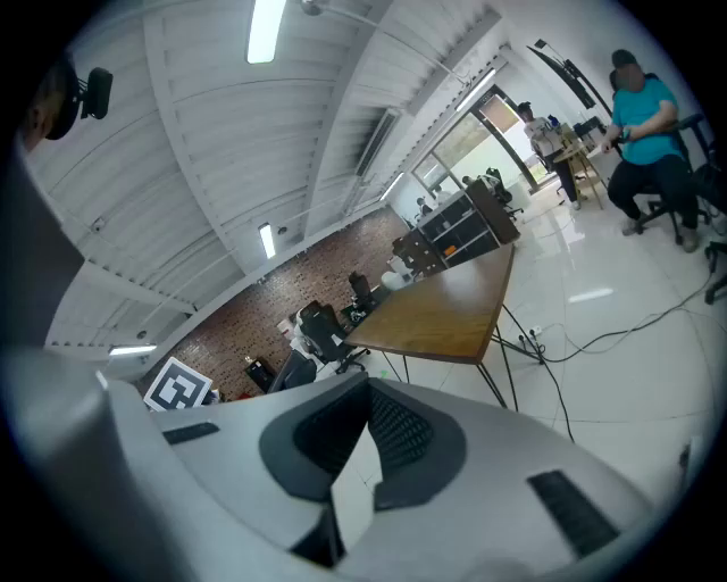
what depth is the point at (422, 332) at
0.54 m.
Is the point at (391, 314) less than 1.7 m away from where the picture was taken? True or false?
True.
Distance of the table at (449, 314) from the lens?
0.51 m.
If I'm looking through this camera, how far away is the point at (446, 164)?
3.61 m.
